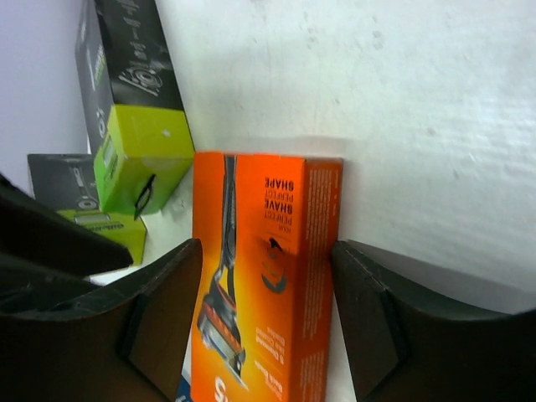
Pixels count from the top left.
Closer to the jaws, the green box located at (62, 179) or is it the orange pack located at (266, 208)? the orange pack
